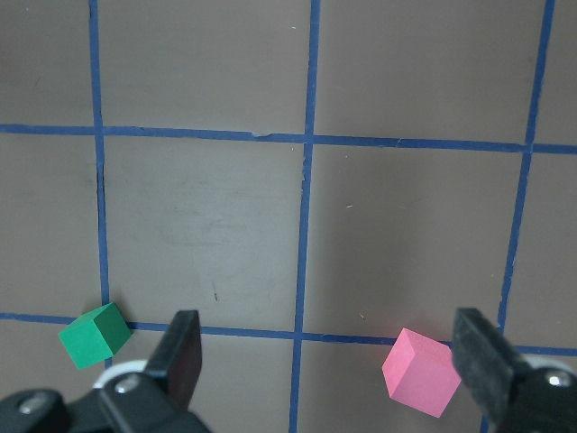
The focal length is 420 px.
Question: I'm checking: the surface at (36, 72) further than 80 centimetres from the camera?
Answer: no

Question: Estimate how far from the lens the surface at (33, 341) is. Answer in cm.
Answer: 53.2 centimetres

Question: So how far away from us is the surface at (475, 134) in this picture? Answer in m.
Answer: 0.457 metres

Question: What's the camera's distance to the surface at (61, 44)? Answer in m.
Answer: 0.458 metres

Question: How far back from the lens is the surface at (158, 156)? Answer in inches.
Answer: 18.8 inches

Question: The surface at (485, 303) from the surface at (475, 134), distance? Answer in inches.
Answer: 7.7 inches

